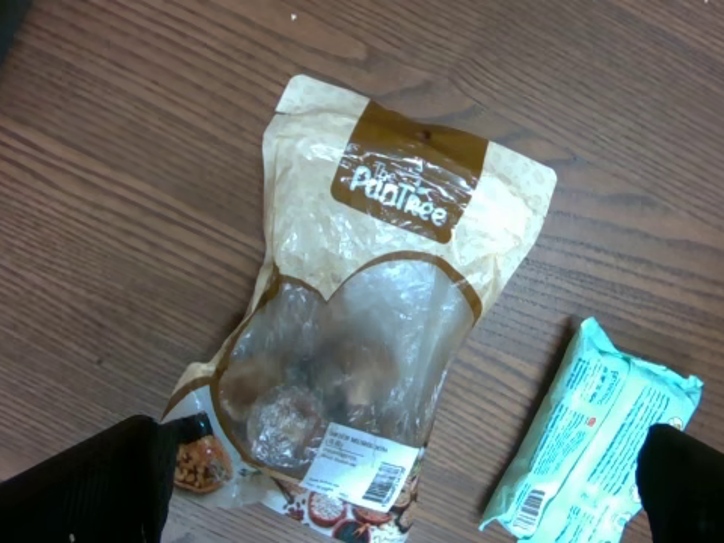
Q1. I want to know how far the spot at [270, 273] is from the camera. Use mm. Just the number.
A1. 238

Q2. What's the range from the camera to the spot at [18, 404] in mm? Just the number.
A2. 273

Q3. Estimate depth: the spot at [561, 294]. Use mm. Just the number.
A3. 272

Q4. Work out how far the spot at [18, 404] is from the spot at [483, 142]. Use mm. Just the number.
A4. 285

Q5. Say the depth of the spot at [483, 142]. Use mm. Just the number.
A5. 262

